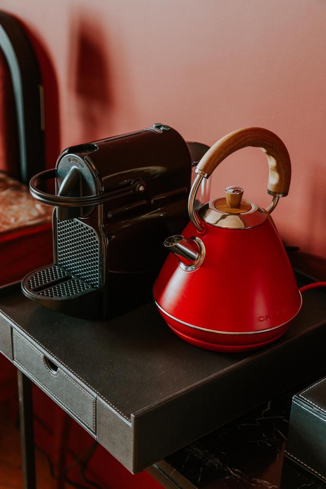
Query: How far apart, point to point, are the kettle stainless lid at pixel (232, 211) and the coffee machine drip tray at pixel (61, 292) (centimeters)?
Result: 24.7 centimetres
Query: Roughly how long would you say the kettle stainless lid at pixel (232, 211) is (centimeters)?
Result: 8.2 centimetres
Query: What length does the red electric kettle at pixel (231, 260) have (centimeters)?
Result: 27.3 centimetres
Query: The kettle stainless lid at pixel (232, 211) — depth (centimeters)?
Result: 99.7 centimetres
